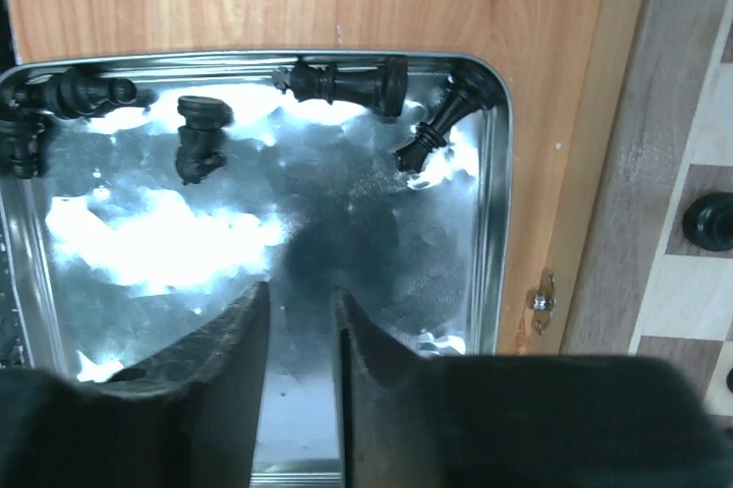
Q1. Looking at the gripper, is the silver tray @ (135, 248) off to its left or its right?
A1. left

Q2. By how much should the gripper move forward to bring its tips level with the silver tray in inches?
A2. 1.1

